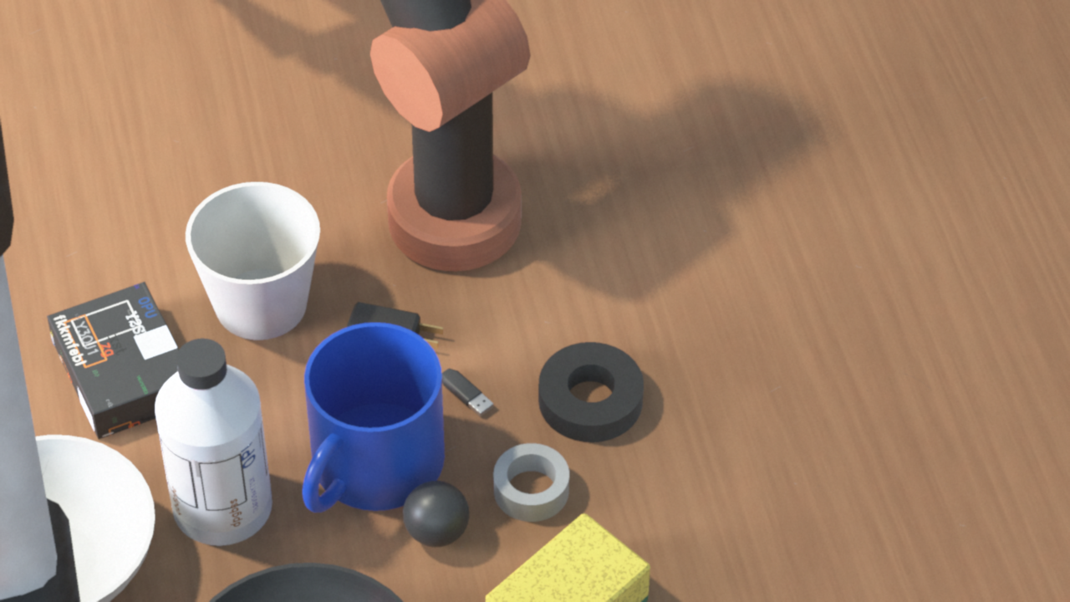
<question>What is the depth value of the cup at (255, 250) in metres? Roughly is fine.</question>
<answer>1.9</answer>
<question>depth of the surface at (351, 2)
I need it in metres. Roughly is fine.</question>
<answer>2.1</answer>
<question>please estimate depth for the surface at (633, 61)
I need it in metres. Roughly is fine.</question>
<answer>2.0</answer>
